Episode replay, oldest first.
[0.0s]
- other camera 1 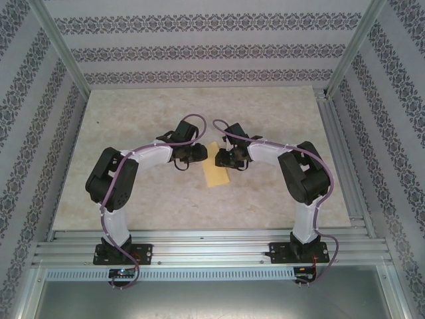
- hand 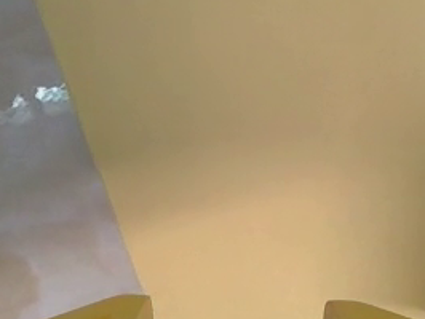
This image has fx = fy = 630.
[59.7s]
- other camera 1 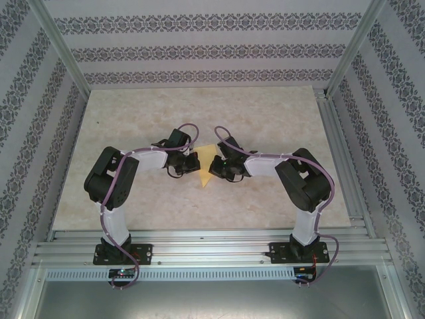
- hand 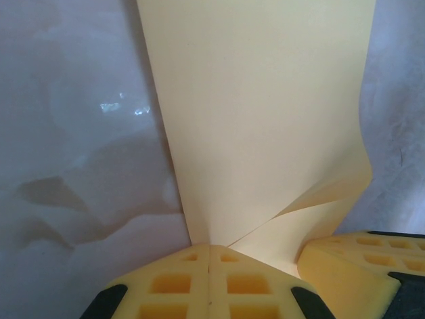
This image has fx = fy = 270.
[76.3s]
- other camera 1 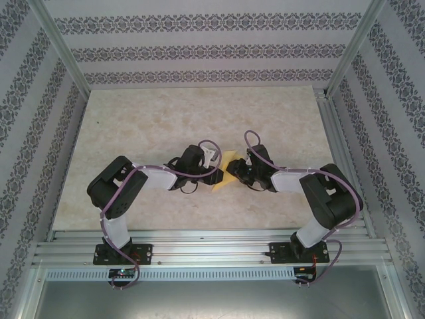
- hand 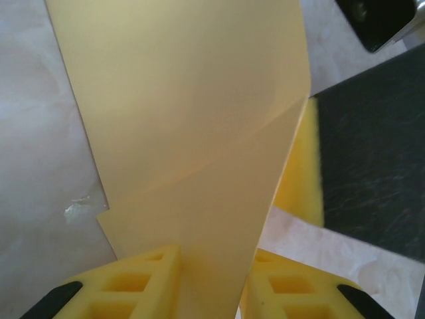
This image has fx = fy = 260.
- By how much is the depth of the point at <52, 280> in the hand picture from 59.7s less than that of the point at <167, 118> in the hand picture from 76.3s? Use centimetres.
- 4.0 centimeters
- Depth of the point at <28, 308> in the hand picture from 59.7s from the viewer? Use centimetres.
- 6.7 centimeters
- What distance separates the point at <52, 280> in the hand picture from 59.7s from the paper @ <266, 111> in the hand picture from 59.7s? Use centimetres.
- 8.1 centimeters
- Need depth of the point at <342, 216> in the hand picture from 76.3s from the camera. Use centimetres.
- 6.3 centimeters
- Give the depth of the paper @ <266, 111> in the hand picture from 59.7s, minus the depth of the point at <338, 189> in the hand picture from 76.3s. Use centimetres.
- 2.9 centimeters
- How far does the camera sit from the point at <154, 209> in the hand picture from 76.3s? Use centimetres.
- 9.9 centimeters
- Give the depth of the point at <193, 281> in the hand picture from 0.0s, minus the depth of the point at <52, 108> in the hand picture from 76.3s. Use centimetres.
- 3.4 centimeters
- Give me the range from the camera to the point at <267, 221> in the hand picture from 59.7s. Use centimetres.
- 10.6 centimeters
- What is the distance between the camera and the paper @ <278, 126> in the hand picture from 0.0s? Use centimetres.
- 13.2 centimeters
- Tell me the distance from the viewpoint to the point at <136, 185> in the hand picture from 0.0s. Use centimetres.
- 12.5 centimeters
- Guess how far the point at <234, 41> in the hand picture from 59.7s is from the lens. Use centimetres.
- 7.9 centimeters
